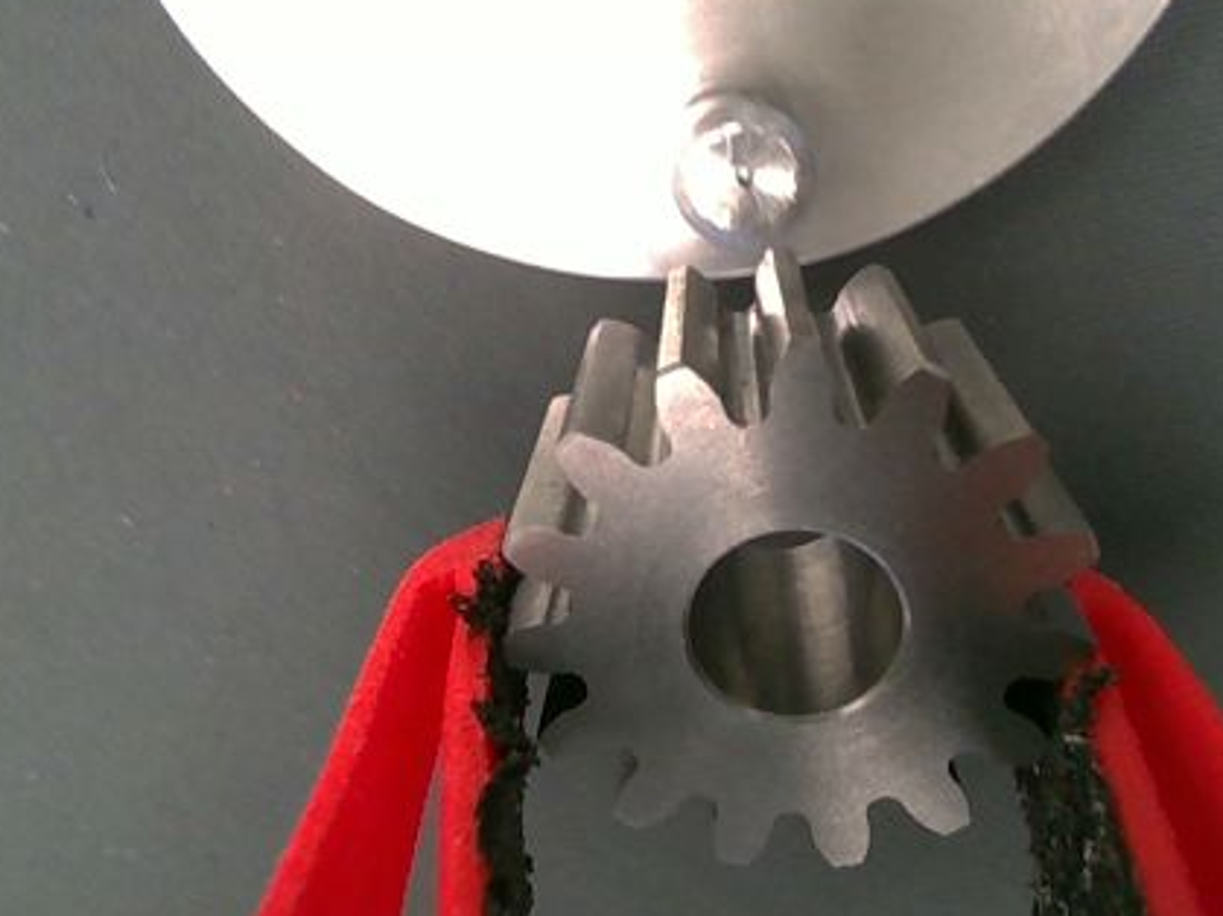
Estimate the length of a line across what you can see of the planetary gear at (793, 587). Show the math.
Physical size ≈ 4.9 cm
Opposite edges: (615, 324), (956, 826)
Size in pixels = √((956 − 615)² + (826 − 324)²) = 607 px
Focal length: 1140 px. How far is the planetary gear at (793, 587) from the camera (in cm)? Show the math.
Depth = focal length × physical size / size in pixels = 1140 × 4.9 / 607 = 9.2 cm
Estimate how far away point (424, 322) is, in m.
0.14
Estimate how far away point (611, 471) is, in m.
0.08
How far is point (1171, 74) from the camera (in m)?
0.14
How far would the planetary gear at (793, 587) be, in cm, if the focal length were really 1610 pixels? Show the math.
Depth = focal length × physical size / size in pixels = 1610 × 4.9 / 607 = 13.0 cm
